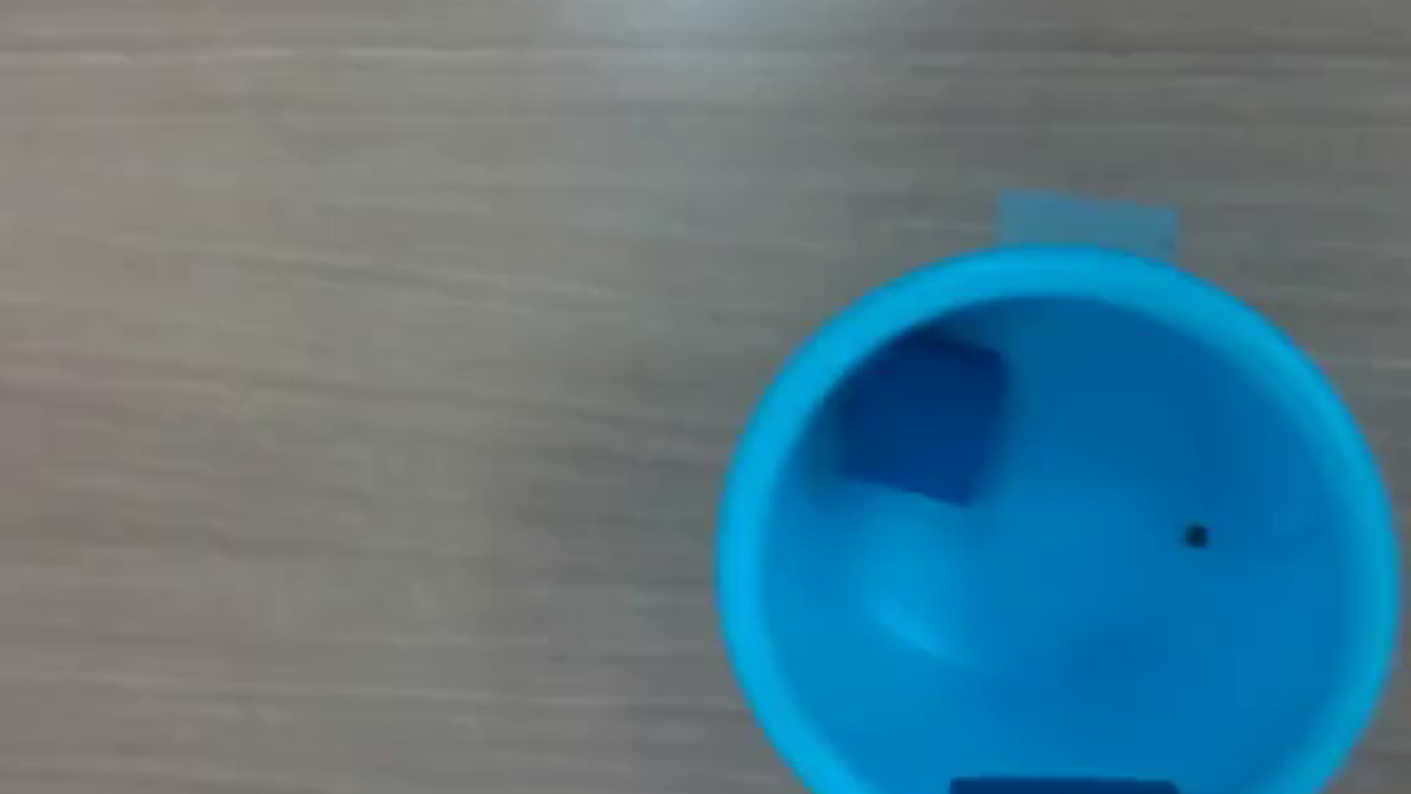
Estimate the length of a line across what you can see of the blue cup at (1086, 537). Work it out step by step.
Physical span ≈ 9.8 cm
Edge pixels: (719, 553), (1392, 525)
Span in the image = √((1392 - 719)² + (553 - 525)²) = 674 px
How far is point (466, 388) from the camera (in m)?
0.306
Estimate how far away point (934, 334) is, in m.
0.277
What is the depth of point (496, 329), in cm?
30.3
